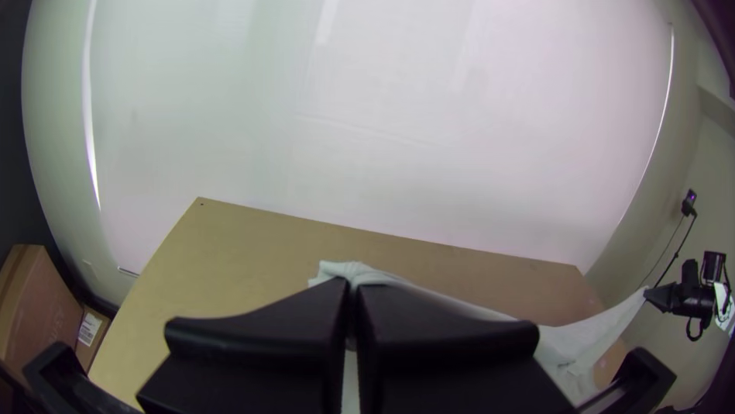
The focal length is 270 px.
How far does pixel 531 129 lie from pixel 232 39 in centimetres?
66.2

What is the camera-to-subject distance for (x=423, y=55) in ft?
1.424

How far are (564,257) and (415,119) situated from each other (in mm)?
783

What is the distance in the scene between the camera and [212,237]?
43.8cm

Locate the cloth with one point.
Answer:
(361, 270)

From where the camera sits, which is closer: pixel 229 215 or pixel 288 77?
pixel 288 77

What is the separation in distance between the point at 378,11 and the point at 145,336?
633 mm

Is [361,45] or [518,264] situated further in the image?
[518,264]

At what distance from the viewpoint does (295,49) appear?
404mm

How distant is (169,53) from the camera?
1.165 ft

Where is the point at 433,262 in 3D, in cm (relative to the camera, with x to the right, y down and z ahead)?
(14.6, 12.1, 57.0)

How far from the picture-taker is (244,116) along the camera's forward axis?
17.90 inches

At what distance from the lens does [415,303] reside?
68mm

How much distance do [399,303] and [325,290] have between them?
0.026 meters

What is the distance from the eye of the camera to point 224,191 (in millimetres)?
527

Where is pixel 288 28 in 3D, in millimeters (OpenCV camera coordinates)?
(-134, -318, 382)

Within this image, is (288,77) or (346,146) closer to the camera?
(288,77)

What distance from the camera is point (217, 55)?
1.257 ft
